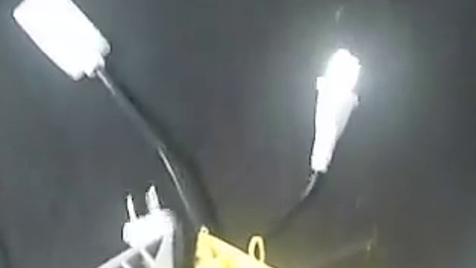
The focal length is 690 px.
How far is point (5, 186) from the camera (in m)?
0.38
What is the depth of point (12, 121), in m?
0.39
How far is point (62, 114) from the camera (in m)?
0.38
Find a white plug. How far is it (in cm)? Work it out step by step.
Pixel: (338, 81)
Endpoints: (330, 164), (341, 49)
Apparent span = √((341 − 330)² + (164 − 49)²) = 116 px
Physical span ≈ 5.9 cm
Distance from the camera = focal length × physical span / apparent span = 690 × 5.9 / 116 = 35.1 cm
